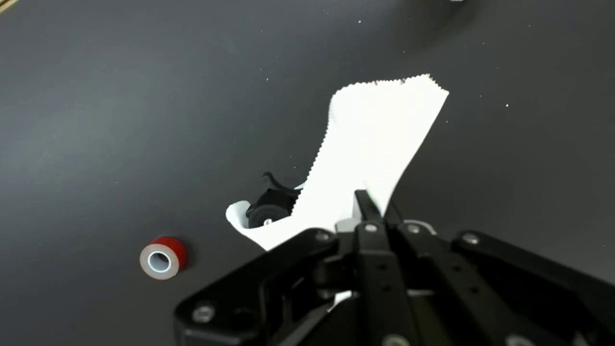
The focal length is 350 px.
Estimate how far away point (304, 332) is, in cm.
11.1
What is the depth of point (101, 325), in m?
0.521
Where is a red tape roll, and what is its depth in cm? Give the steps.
Position in the image: (163, 256)
Edge pixels: (145, 272), (181, 244)
Apparent size = sqrt((181 - 145)^2 + (272 - 244)^2) = 46 px
Actual size: about 5.8 cm
Distance = focal length * actual size / apparent size = 350 * 5.8 / 46 = 44.1 cm
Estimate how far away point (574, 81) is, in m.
0.397
